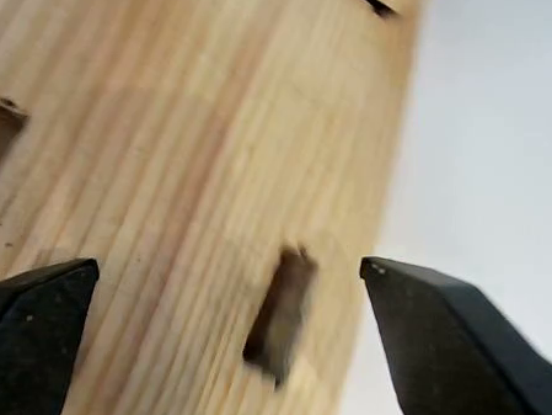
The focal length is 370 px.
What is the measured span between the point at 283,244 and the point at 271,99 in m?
0.054

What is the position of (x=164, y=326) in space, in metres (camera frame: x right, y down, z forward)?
(-0.031, 0.033, 0.099)

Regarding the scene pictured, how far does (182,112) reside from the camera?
123 mm

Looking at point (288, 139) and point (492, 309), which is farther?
point (288, 139)

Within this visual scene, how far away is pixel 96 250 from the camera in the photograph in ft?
0.320

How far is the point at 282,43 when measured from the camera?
15.1 cm

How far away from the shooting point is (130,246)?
0.101 meters

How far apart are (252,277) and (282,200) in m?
0.030

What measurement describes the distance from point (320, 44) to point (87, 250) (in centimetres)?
12.2

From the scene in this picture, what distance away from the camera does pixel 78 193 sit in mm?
100

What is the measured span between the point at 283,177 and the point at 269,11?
2.57 inches

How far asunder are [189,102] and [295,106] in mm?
42

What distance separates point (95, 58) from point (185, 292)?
0.074m

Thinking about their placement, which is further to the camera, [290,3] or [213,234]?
[290,3]

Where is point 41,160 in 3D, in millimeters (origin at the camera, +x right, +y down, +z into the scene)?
(-63, -13, 97)

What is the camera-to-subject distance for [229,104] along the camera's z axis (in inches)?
5.33

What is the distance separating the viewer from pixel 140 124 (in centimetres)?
11.4

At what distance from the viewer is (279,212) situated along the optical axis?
0.424 feet

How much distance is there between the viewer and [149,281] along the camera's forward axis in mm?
100

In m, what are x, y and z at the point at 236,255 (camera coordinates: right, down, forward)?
(-0.013, 0.015, 0.116)

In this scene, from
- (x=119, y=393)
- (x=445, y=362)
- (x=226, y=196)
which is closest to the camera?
(x=445, y=362)

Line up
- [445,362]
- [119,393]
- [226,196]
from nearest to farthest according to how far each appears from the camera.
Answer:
1. [445,362]
2. [119,393]
3. [226,196]
